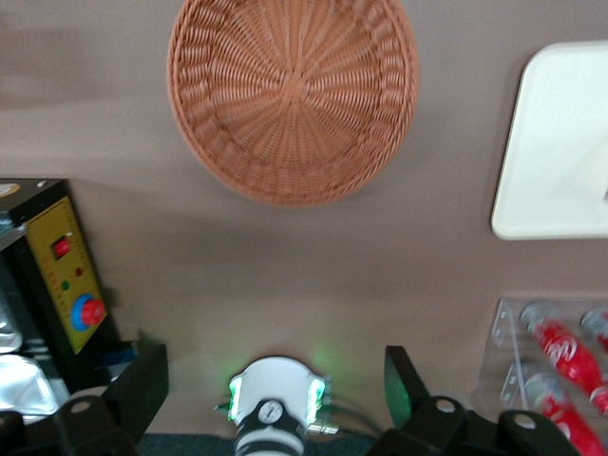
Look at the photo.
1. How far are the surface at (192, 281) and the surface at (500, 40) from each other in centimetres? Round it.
57
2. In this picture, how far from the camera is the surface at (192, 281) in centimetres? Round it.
64
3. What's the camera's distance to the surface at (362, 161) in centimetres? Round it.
49
